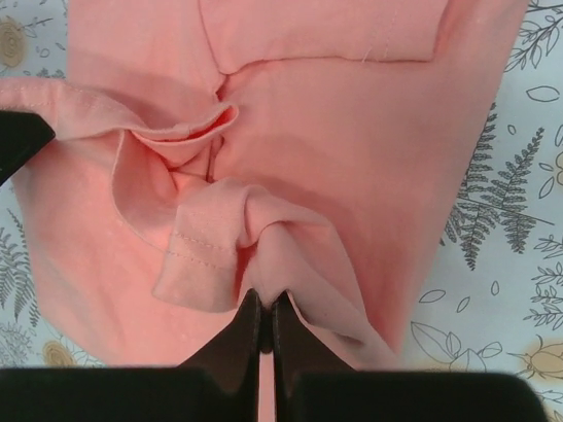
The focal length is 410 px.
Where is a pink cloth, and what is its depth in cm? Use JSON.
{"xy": [245, 143], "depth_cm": 19.3}
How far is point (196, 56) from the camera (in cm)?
19.1
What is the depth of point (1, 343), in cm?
36.4
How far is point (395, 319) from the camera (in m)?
0.188
